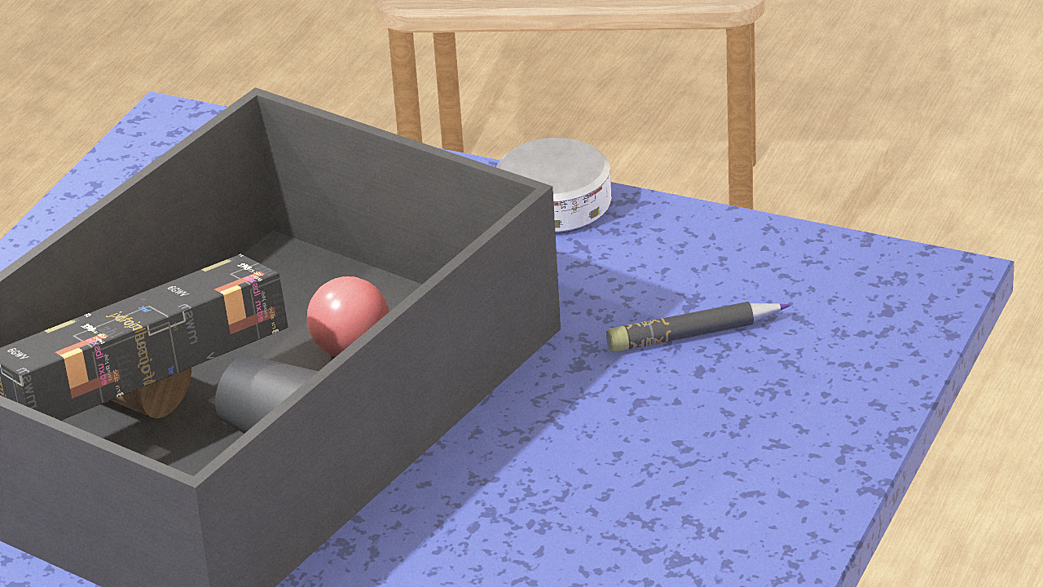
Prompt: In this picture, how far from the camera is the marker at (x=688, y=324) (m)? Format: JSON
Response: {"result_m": 2.10}

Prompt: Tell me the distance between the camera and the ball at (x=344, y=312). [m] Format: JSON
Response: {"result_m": 2.07}

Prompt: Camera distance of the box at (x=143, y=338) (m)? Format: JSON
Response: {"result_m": 1.98}

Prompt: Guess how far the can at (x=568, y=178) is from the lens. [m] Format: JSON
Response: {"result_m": 2.22}

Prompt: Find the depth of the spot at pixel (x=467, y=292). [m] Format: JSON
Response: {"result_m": 2.01}

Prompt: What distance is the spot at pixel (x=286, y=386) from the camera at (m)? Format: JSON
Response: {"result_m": 1.98}

